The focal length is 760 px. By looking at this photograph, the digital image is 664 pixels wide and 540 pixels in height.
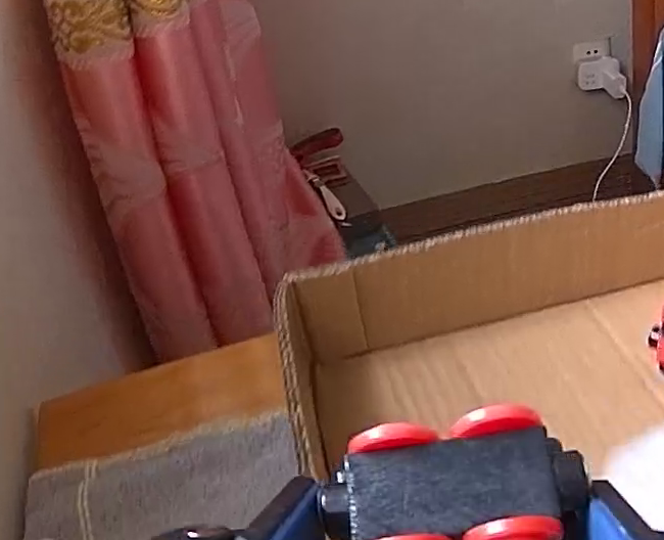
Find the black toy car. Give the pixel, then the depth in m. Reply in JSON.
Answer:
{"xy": [453, 503], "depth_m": 0.128}

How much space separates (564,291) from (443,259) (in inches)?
3.10

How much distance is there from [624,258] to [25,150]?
1.501 ft

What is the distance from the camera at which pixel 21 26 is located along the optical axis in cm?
61.7

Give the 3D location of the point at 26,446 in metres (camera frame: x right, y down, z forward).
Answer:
(-0.192, 0.104, 0.435)

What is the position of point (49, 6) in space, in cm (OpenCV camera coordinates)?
(-25.0, -22.7, 60.2)

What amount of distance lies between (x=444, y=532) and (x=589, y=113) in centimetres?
151.2

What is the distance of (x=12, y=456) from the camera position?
40.8 centimetres

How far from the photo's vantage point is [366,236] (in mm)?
1267

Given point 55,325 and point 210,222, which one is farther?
point 210,222

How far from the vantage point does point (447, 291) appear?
1.351 ft

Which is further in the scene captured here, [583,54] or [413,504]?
[583,54]

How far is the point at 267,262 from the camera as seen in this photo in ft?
2.789

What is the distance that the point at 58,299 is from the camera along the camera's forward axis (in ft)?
1.904

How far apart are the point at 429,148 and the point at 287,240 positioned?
46.3cm

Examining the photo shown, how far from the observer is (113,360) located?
2.272 ft

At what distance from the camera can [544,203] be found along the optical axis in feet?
4.925

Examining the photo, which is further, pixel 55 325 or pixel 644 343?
pixel 55 325
